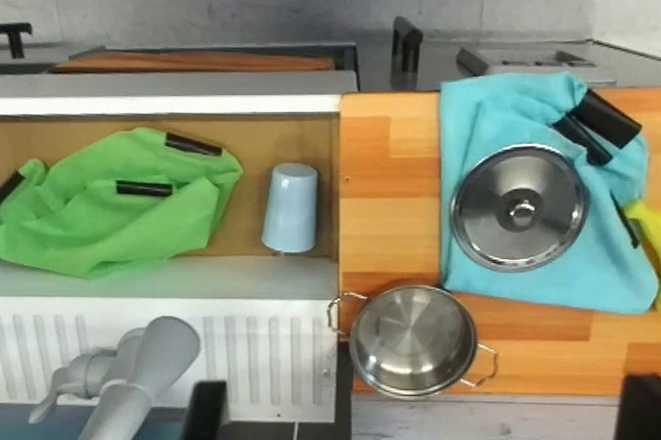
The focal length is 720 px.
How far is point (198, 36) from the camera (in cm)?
105.7
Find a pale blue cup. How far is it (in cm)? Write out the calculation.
Location: (289, 223)
Opposite edges: (288, 252), (291, 164)
Span in pixels = √((291 - 288)² + (252 - 164)²) = 88 px
Physical span ≈ 7.6 cm
Depth = focal length · physical span / span in pixels = 720 · 7.6 / 88 = 62.2 cm
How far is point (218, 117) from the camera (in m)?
0.61
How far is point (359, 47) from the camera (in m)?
0.93
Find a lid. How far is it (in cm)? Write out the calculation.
Location: (520, 198)
Opposite edges: (464, 250), (573, 169)
Span in pixels = √((573 - 464)² + (250 - 169)²) = 136 px
Physical span ≈ 9.6 cm
Depth = focal length · physical span / span in pixels = 720 · 9.6 / 136 = 50.8 cm
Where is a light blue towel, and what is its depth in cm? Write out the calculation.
Location: (503, 110)
Opposite edges: (548, 75), (549, 303)
Span in pixels = √((549 - 548)² + (303 - 75)²) = 228 px
Physical span ≈ 17.0 cm
Depth = focal length · physical span / span in pixels = 720 · 17.0 / 228 = 53.7 cm
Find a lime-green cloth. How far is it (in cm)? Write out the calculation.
Location: (67, 228)
Opposite edges: (94, 143), (127, 267)
Span in pixels = √((127 - 94)² + (267 - 143)²) = 128 px
Physical span ≈ 11.1 cm
Depth = focal length · physical span / span in pixels = 720 · 11.1 / 128 = 62.4 cm
